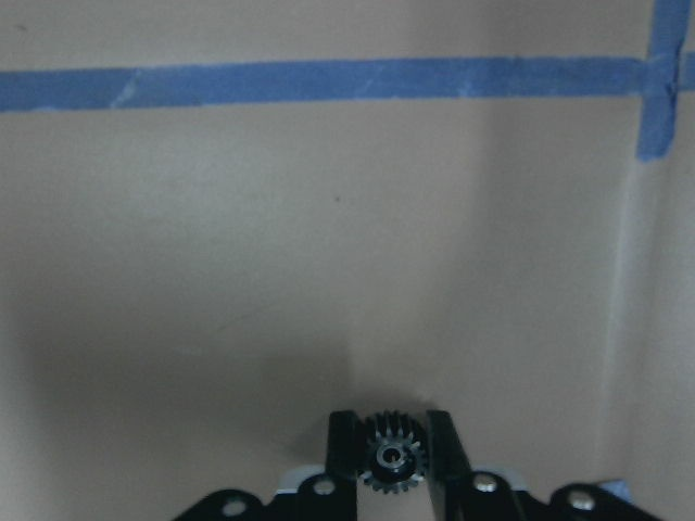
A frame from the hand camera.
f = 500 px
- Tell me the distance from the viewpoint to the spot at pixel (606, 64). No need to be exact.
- Roughly 0.13 meters
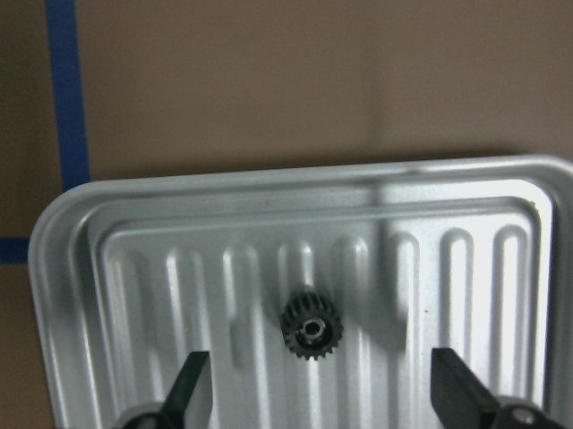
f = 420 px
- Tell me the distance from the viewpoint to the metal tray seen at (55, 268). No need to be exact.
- Roughly 0.15 meters
